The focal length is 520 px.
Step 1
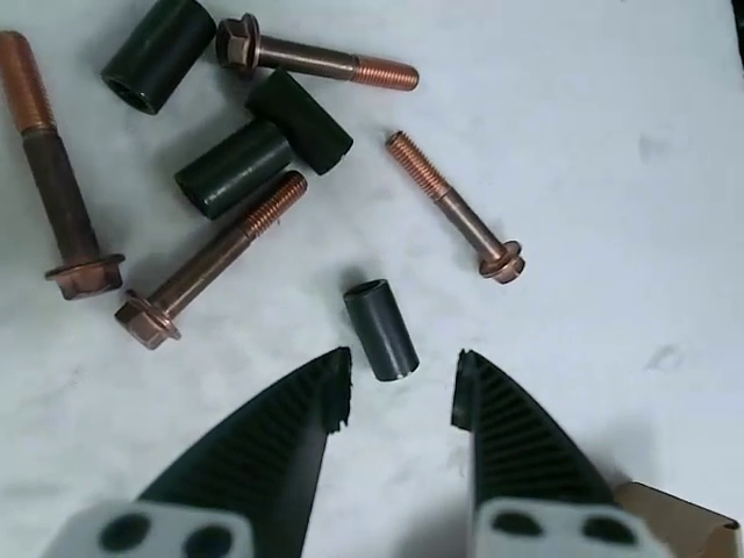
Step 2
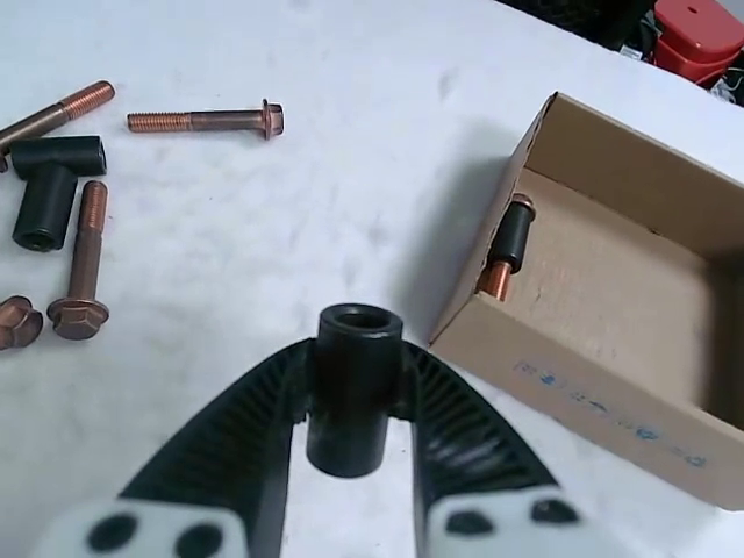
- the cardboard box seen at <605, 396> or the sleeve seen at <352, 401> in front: sleeve
